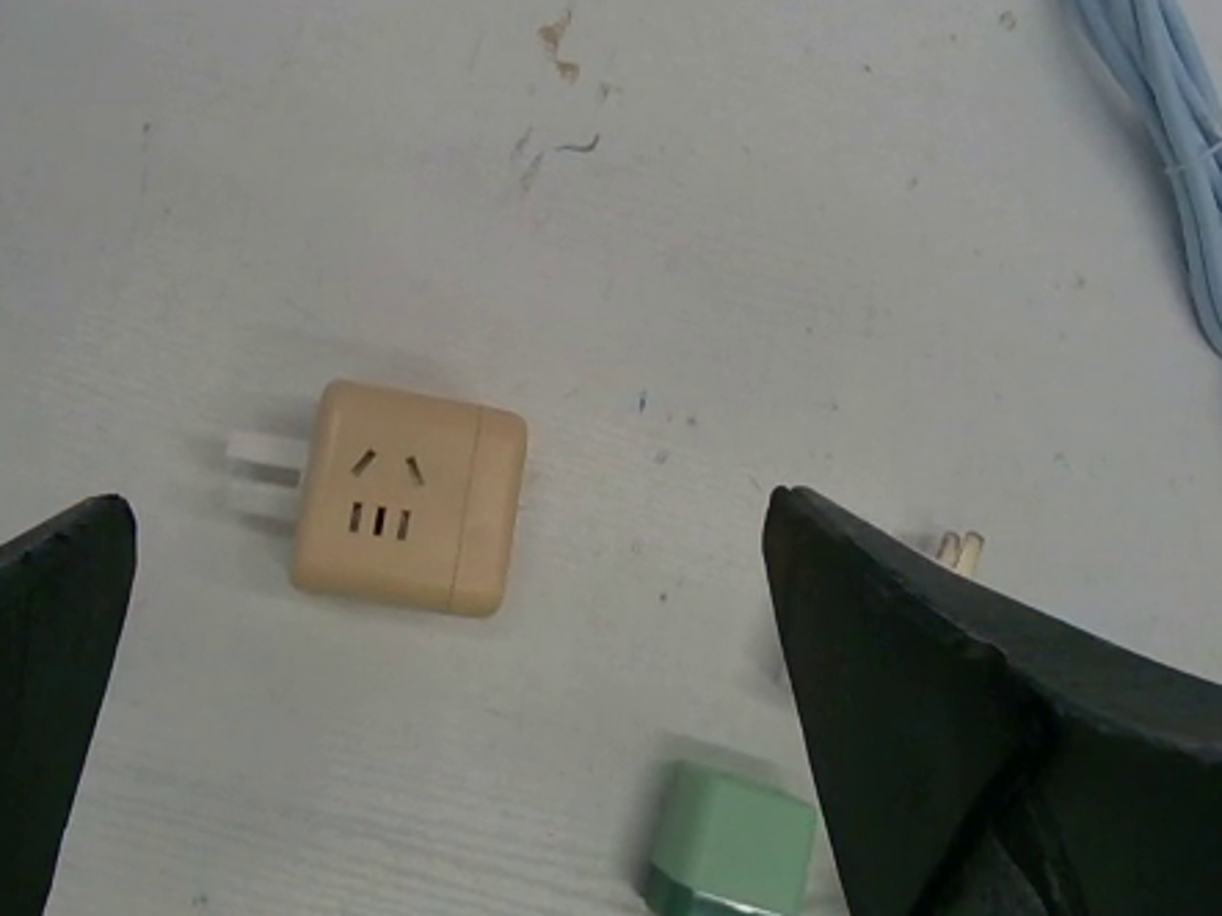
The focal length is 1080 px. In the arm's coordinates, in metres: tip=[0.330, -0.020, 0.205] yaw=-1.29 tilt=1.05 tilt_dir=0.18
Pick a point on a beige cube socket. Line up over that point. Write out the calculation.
Beige cube socket: at (412, 478)
Going straight down, the gripper lands at: (381, 523)
Error right in the image ≈ 0.008 m
Error up in the image ≈ 0.012 m
Image right, in the arm's axes = (cos(yaw), sin(yaw)) = (cos(-1.29), sin(-1.29)) = (0.277, -0.961)
Image up, in the arm's axes = (-sin(yaw), cos(yaw)) = (0.961, 0.277)
Move = error right × image right + error up × image up = 0.008 × (0.277, -0.961) + 0.012 × (0.961, 0.277) = (0.014, -0.004) m
Target = tip + move = (0.330, -0.020) + (0.014, -0.004) = (0.344, -0.024) m
Distance to move = √(0.014² + (-0.004)²) = 0.015 m
Lined up already (within 0.02 m)? 0.015 < 0.02, so yes
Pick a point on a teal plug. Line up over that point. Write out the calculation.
Teal plug: at (729, 859)
Going straight down, the gripper lands at: (381, 523)
Error right in the image ≈ 0.106 m
Error up in the image ≈ -0.096 m
Image right, in the arm's axes = (cos(yaw), sin(yaw)) = (cos(-1.29), sin(-1.29)) = (0.277, -0.961)
Image up, in the arm's axes = (-sin(yaw), cos(yaw)) = (0.961, 0.277)
Move = error right × image right + error up × image up = 0.106 × (0.277, -0.961) + (-0.096) × (0.961, 0.277) = (-0.063, -0.128) m
Target = tip + move = (0.330, -0.020) + (-0.063, -0.128) = (0.267, -0.148) m
Distance to move = √((-0.063)² + (-0.128)²) = 0.143 m
Lined up already (within 0.02 m)? 0.143 ≥ 0.02, so no
